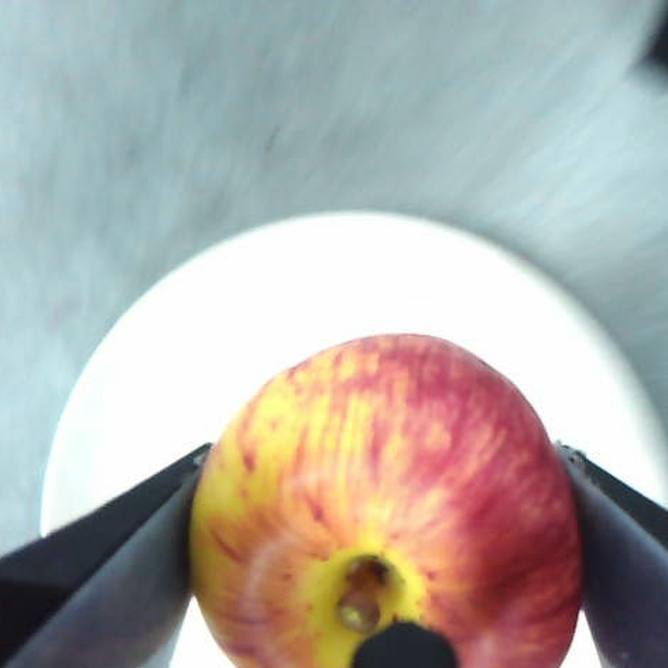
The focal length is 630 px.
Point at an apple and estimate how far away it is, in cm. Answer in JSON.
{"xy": [387, 486], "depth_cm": 9.0}
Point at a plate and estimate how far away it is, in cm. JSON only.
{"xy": [298, 285], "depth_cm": 22.6}
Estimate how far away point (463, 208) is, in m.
0.23
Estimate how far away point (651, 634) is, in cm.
9.3
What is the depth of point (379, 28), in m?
0.25
